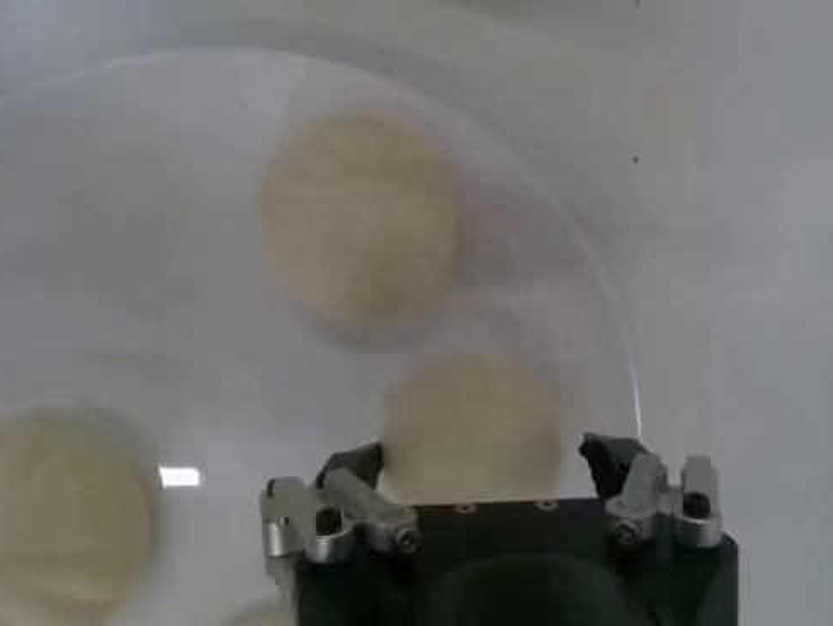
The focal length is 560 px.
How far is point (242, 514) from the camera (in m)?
0.229
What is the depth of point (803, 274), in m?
0.353
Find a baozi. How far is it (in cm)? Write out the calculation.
Pixel: (470, 422)
Opposite edges: (383, 428), (561, 428)
Size in pixels = 561 − 383 = 178 px
Physical size ≈ 8.7 cm
Depth = focal length × physical size ÷ size in pixels = 560 × 8.7 ÷ 178 = 27.4 cm
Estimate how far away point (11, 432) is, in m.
0.199
